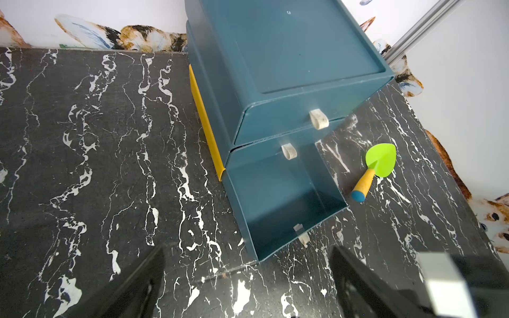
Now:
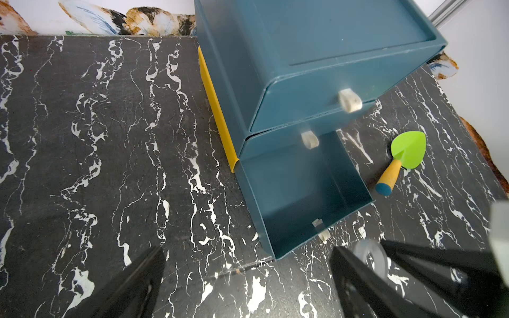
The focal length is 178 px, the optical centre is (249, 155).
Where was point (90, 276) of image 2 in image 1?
[77, 283]
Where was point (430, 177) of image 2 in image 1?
[400, 185]
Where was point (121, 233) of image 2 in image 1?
[110, 240]
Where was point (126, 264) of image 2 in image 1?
[115, 270]
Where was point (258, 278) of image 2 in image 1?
[243, 281]
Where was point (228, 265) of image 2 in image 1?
[215, 270]
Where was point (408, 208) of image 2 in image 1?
[381, 213]
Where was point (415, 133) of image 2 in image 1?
[386, 145]
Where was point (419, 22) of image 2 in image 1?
[372, 56]
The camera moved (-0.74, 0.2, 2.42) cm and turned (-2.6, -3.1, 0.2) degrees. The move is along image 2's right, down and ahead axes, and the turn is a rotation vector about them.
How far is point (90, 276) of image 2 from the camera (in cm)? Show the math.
Match in image 1: (77, 283)
Lens distortion: small, but non-square pixels can throw off triangulation
Estimated depth ≈ 23.7 cm
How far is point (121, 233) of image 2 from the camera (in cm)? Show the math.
Match in image 1: (110, 240)
Lens distortion: small
Without the rotation = (110, 240) rotated by (2.6, 3.1, -0.2) degrees = (128, 228)
Shift in x = 128 - 121 = 7 px, too small to triangulate
Estimated depth ≈ 25.8 cm
